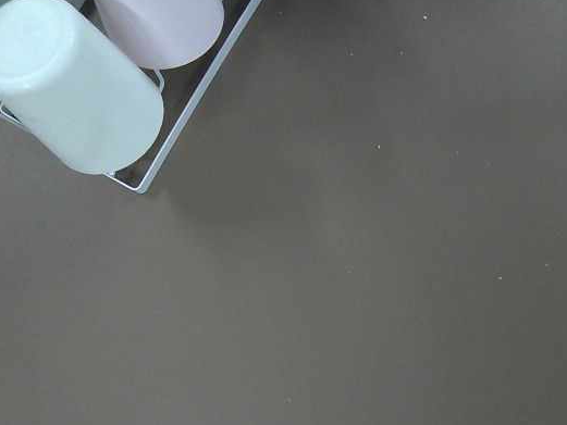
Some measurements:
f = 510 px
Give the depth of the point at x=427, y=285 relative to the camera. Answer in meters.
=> 0.376m, roughly.
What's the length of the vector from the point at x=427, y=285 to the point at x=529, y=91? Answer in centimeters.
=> Just about 16.9cm.
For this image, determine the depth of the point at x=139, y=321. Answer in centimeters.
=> The depth is 38.6cm.
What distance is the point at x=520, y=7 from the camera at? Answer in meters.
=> Estimated at 0.399m.
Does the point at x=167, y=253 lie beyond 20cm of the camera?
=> Yes.
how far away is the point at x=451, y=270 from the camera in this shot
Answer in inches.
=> 14.8in, roughly.
